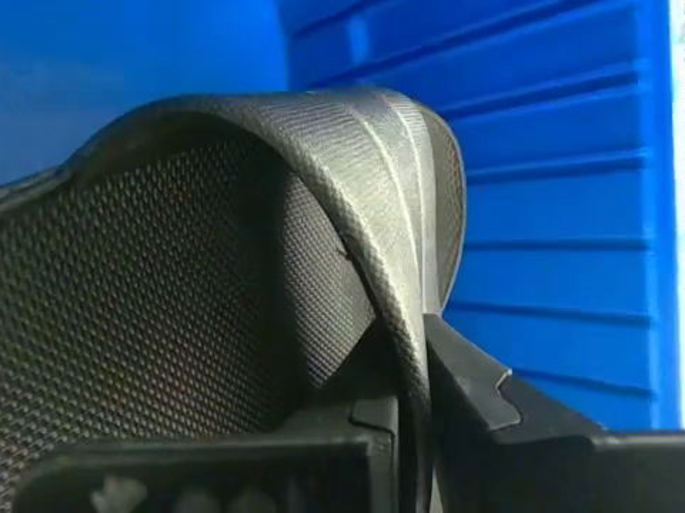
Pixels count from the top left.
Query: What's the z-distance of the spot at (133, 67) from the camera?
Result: 22.1 cm
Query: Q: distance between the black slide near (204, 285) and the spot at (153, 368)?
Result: 2.2 cm
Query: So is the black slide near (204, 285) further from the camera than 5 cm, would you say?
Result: yes
